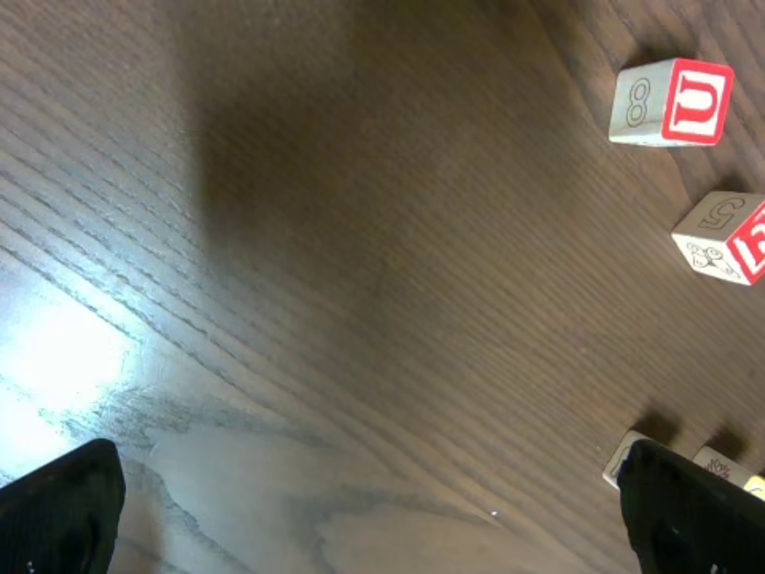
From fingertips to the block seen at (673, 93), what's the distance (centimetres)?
Something like 19.3 cm.
